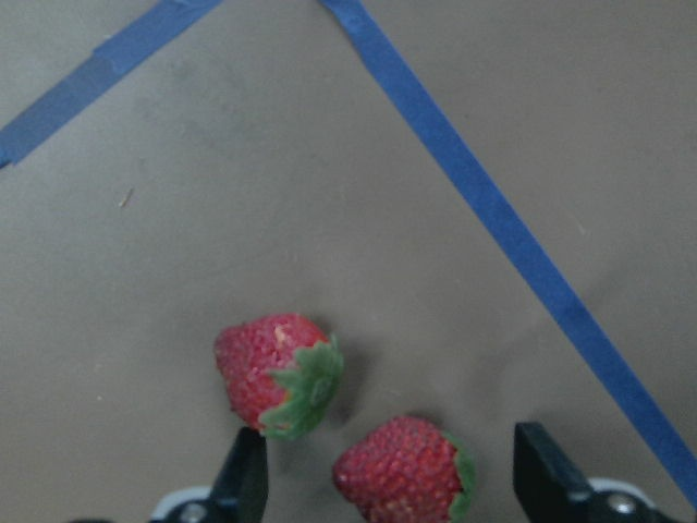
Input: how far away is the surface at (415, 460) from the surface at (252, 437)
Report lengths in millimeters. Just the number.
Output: 46
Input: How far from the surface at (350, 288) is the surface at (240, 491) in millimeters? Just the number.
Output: 62
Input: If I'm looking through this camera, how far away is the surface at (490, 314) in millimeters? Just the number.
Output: 154
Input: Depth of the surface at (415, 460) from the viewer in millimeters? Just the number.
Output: 131
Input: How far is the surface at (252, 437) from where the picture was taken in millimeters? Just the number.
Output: 143
